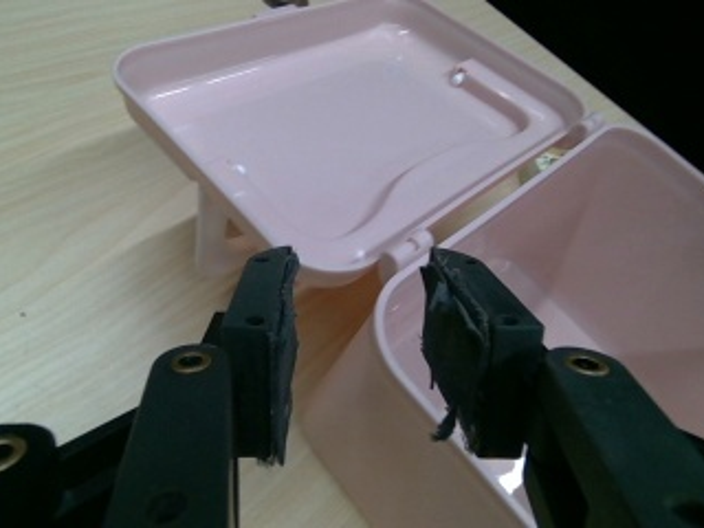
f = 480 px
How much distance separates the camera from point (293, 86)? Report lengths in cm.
25.3 cm
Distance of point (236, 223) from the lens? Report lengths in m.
0.184 m
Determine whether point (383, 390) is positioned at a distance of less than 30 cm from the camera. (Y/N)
Y
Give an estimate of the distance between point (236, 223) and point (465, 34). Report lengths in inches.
8.2 in
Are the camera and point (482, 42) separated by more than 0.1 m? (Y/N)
Y
